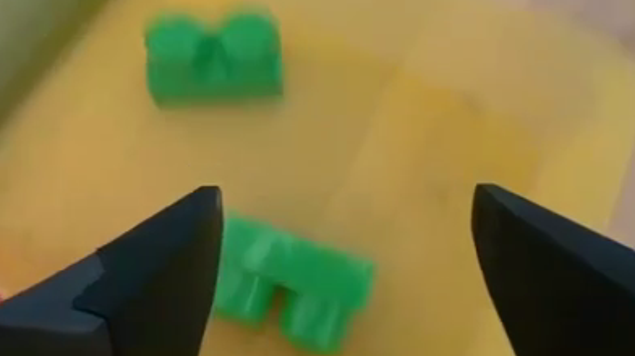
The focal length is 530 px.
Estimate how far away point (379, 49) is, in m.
0.26
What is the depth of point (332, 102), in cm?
25.6
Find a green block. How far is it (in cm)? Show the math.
Position in the image: (209, 65)
Edge pixels: (147, 61), (279, 51)
Apparent size = sqrt((279 - 147)^2 + (61 - 51)^2) = 132 px
Real size: about 5.7 cm
Depth = focal length * real size / apparent size = 530 * 5.7 / 132 = 22.9 cm
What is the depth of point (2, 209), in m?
0.23
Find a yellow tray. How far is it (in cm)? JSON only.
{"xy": [5, 146], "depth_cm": 24.0}
